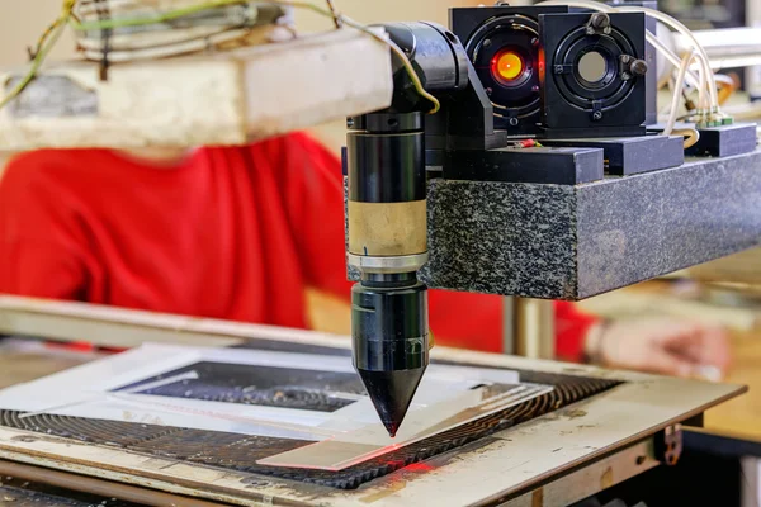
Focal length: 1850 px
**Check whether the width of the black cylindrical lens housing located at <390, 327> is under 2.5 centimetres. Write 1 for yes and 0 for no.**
0

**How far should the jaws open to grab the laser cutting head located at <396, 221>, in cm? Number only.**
5.8

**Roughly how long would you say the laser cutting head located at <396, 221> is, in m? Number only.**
0.309

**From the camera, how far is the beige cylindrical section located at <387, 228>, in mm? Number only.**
1389

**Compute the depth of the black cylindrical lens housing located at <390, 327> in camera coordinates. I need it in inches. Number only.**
55.7

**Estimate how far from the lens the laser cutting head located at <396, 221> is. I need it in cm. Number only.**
138.7

